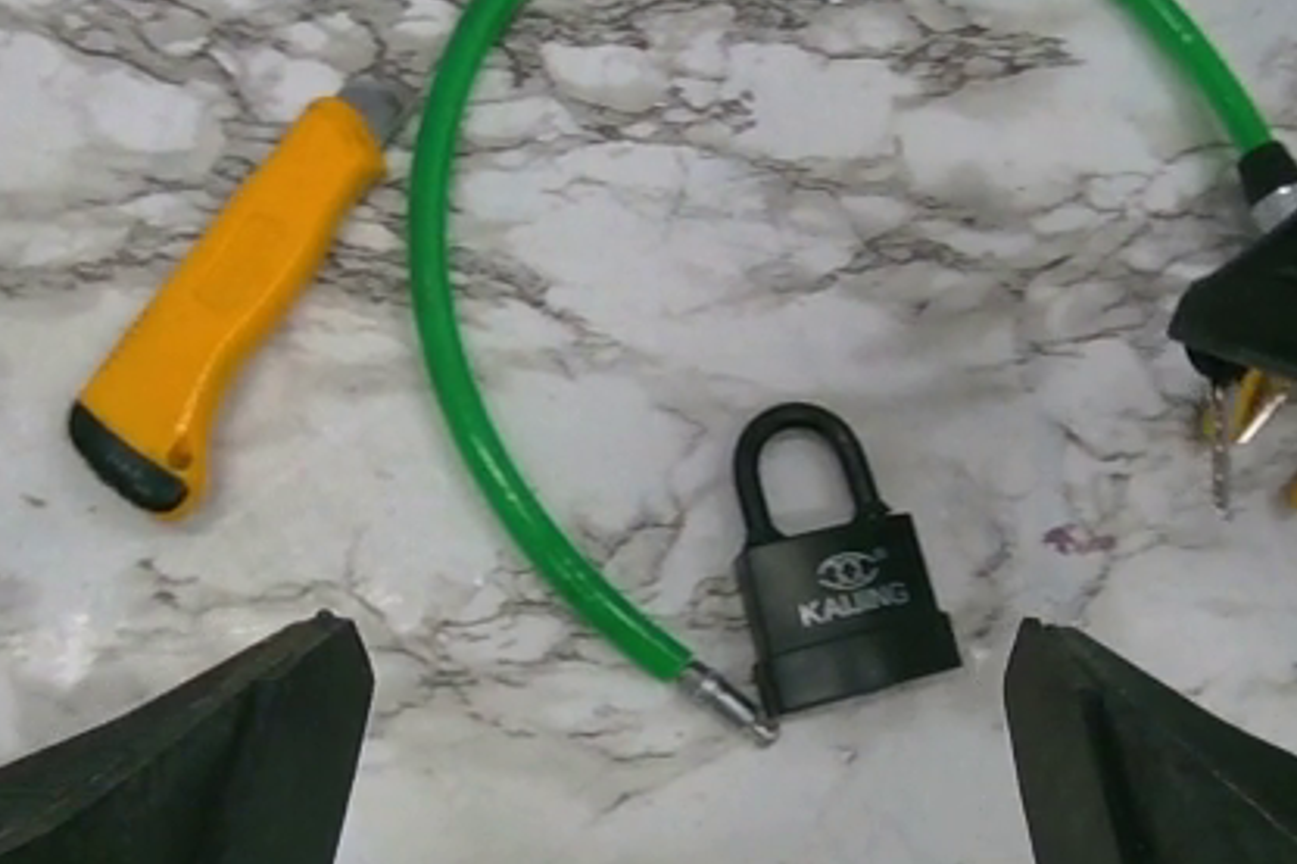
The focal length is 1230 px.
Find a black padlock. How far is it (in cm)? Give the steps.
Position in the image: (843, 616)
Opposite edges: (788, 403), (864, 693)
Apparent span = √((864 − 788)² + (693 − 403)²) = 300 px
Physical span ≈ 8.8 cm
Depth = focal length × physical span ÷ apparent span = 1230 × 8.8 ÷ 300 = 36.1 cm
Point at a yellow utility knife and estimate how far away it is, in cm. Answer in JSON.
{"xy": [144, 413], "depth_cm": 31.2}
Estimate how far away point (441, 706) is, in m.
0.336
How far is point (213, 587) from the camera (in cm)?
32.9
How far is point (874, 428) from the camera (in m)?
0.381
